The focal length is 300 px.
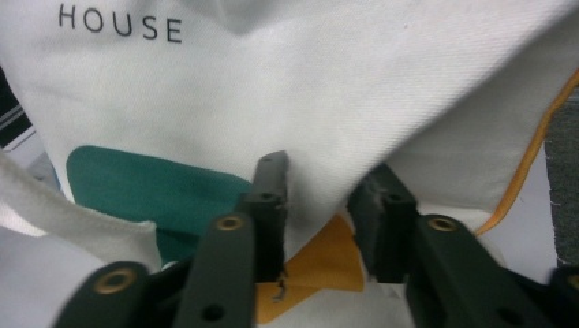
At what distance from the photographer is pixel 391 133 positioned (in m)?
0.093

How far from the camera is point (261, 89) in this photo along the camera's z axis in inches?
6.06

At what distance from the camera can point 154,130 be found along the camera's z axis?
176mm

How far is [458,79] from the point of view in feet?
0.277

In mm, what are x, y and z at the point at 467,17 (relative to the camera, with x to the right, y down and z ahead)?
(53, -43, 87)

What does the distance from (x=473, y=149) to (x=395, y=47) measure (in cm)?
6.1

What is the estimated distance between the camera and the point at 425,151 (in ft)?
0.423

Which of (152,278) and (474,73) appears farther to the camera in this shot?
(474,73)

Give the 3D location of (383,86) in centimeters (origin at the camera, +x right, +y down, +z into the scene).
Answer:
(3.2, -2.6, 9.9)

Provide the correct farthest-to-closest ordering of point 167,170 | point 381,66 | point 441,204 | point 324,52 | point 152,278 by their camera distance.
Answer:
point 167,170
point 441,204
point 324,52
point 381,66
point 152,278

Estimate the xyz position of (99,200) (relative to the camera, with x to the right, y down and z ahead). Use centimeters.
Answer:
(-12.4, 2.3, 19.3)

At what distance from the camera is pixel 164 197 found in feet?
0.591

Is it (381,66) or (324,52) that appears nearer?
(381,66)

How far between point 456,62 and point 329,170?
5.3 centimetres

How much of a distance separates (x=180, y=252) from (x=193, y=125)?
7.8cm

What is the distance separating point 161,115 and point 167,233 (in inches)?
2.81

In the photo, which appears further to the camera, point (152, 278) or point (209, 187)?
point (209, 187)

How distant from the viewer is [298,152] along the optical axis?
0.453 feet

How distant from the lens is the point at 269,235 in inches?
3.14

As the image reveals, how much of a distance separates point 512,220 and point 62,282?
1.310ft

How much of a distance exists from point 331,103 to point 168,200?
0.116 meters

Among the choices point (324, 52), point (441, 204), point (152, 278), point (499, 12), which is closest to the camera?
point (152, 278)

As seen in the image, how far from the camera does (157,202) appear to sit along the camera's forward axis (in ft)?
0.595
